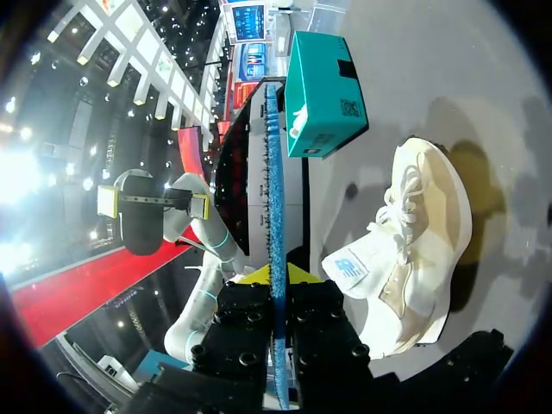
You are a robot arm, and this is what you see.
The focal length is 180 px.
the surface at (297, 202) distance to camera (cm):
267.1
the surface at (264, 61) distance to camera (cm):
598.6
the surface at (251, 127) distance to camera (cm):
263.6
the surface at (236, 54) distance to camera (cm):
627.6
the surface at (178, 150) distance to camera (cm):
626.7
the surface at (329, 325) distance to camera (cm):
6.2
